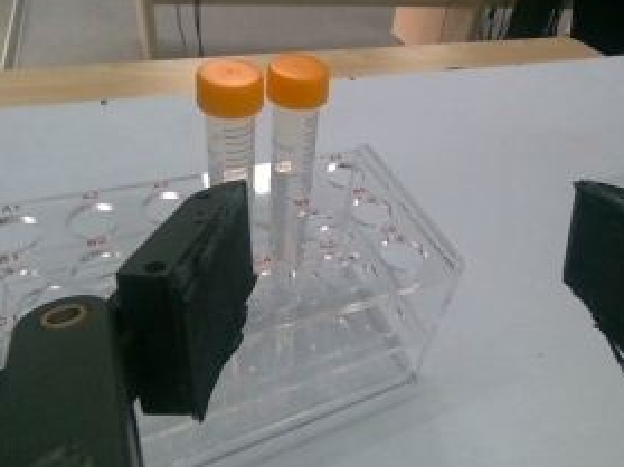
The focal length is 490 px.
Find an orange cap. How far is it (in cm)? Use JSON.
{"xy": [298, 77], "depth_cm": 15.7}
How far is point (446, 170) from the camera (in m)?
0.345
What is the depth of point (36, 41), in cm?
182.7
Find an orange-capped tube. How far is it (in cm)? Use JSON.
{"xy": [229, 79], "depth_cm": 14.9}
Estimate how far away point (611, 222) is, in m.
0.087
